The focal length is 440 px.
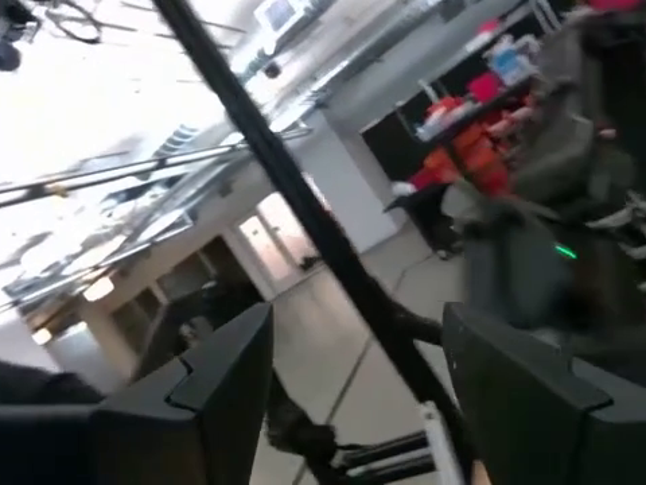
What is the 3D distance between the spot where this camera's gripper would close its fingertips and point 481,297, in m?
0.173

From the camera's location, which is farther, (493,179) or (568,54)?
(493,179)

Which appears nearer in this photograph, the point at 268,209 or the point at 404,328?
the point at 404,328

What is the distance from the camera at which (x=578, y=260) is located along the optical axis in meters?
0.267

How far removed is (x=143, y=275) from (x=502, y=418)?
5900mm

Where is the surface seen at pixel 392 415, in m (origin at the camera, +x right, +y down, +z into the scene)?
(0.391, 0.977, 2.457)

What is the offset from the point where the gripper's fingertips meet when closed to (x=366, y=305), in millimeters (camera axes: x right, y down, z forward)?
(50, 65, 475)

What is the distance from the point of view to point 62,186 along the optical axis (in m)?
4.072

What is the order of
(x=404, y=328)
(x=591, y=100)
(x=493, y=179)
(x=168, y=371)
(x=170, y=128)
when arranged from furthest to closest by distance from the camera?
(x=170, y=128), (x=493, y=179), (x=404, y=328), (x=591, y=100), (x=168, y=371)

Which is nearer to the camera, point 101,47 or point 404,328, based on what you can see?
point 404,328

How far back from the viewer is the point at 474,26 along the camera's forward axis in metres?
4.800

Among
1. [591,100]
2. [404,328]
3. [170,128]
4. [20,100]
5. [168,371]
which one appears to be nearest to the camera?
[168,371]

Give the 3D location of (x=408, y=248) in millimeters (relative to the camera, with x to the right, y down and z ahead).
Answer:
(976, 71, 5008)

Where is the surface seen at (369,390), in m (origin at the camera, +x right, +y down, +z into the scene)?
(0.311, 0.991, 2.925)

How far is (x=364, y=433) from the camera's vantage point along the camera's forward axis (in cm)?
248.1

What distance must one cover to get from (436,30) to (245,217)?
309.5cm

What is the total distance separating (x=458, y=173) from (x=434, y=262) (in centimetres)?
208.8

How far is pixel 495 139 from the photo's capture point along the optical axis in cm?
224.5

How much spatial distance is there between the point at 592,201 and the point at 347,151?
17.304ft

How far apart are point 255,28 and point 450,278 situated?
9.520ft

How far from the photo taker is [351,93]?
5.304m

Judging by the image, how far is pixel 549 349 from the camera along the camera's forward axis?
0.078m

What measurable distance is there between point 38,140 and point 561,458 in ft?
14.351

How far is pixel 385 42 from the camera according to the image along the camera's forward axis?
497.1 cm

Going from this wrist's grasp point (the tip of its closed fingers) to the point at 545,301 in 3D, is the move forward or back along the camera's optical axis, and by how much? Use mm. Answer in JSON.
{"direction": "forward", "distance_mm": 125}

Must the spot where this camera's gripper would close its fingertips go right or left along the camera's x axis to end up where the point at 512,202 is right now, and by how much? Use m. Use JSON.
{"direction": "right", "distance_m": 0.104}

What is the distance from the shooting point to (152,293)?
17.914 ft
